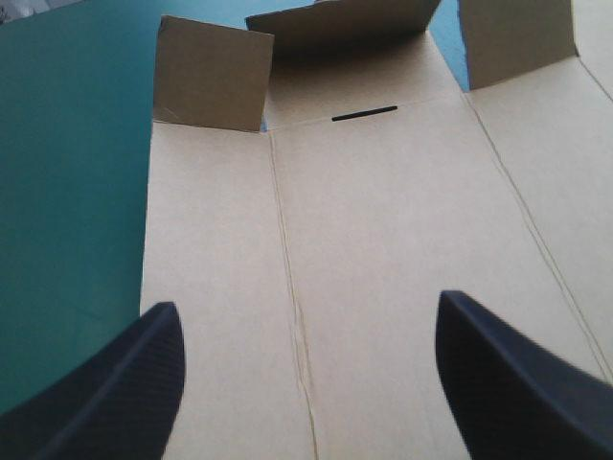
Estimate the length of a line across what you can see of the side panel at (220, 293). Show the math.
True size ≈ 10.3 cm
Edges: (143, 304), (286, 284)
Size in pixels = √((286 − 143)² + (304 − 284)²) = 144 px
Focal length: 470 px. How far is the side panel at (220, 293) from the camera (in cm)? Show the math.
Depth = focal length × true size / size in pixels = 470 × 10.3 / 144 = 33.6 cm
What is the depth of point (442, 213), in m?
0.355
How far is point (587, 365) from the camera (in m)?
0.283
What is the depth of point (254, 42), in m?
0.368
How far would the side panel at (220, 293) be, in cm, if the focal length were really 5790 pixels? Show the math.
Depth = focal length × true size / size in pixels = 5790 × 10.3 / 144 = 414.1 cm
